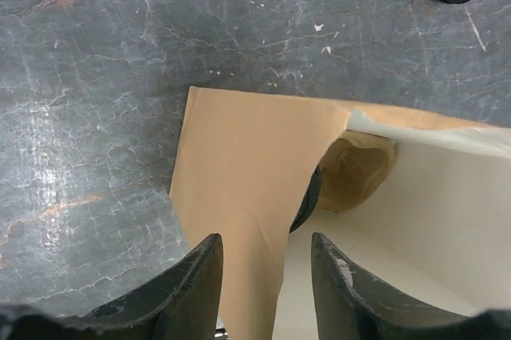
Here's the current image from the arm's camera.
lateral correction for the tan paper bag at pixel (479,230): right
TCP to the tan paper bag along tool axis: 7.3 centimeters
